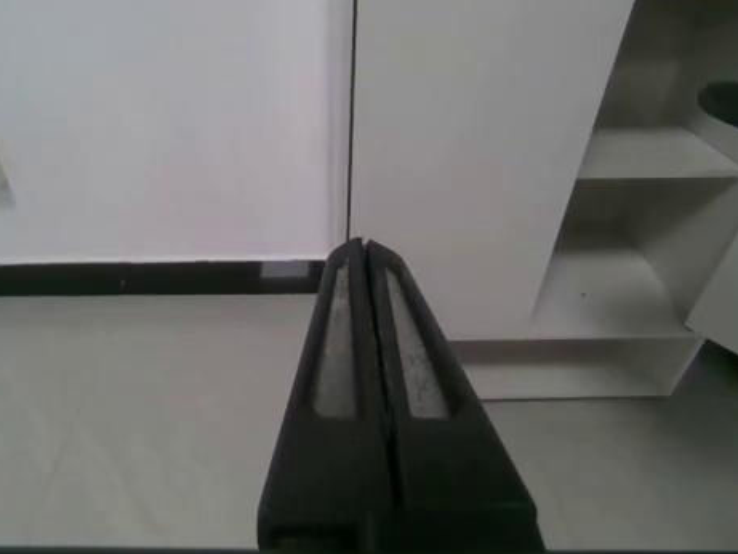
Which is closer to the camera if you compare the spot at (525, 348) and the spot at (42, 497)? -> The spot at (42, 497).
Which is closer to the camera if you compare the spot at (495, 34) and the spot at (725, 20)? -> The spot at (495, 34).
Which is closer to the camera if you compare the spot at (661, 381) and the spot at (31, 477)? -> The spot at (31, 477).
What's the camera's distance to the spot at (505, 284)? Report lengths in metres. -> About 0.717 metres.
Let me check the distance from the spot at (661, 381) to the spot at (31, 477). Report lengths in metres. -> About 0.996 metres.
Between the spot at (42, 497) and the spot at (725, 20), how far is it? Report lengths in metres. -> About 1.132 metres.
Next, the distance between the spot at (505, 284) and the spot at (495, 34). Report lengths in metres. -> About 0.321 metres.
